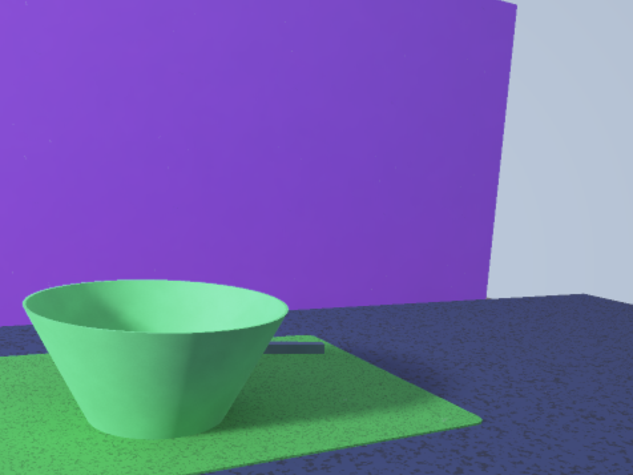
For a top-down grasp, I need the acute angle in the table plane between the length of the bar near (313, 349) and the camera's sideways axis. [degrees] Roughly 15 deg.
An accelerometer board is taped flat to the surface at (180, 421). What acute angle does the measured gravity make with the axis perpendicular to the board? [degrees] Roughly 63 deg.
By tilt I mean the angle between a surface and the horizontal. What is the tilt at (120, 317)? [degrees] Roughly 63 deg.
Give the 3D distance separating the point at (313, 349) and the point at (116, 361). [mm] Roughly 280 mm.
